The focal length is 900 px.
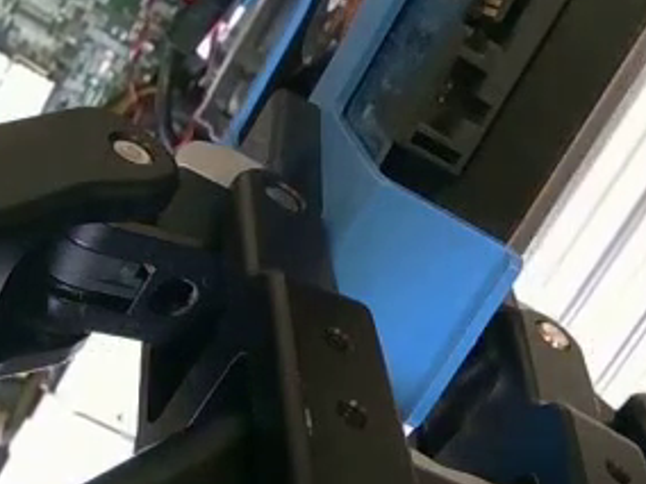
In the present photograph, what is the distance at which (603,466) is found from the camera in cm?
9.3

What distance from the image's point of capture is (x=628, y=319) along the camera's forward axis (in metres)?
0.484

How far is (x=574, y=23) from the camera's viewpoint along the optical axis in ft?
0.407

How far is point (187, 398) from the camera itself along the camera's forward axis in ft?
0.331

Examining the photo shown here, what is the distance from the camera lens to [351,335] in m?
0.092

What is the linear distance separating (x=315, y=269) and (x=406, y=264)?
2.2cm

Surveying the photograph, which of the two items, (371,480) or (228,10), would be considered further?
(228,10)

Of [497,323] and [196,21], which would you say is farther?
[196,21]

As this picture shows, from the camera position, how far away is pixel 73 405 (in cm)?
30.0

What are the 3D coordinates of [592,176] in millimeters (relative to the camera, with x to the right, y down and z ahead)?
(138, -34, 457)

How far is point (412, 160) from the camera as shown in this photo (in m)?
0.129

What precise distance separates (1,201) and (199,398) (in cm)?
3.0

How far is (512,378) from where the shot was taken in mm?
119

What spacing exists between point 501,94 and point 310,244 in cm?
3.7

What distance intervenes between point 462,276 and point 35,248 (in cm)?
5.6

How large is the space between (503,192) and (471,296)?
0.016 metres

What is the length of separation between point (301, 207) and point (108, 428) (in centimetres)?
21.1

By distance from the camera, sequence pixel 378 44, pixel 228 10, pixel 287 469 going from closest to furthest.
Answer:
1. pixel 287 469
2. pixel 378 44
3. pixel 228 10

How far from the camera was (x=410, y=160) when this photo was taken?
12.9 cm

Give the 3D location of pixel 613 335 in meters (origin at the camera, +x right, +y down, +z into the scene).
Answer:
(0.158, 0.051, 0.487)

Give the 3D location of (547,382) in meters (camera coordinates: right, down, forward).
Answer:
(0.029, 0.018, 0.115)

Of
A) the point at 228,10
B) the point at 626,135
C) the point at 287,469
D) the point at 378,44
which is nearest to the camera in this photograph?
the point at 287,469

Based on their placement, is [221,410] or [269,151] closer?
[221,410]
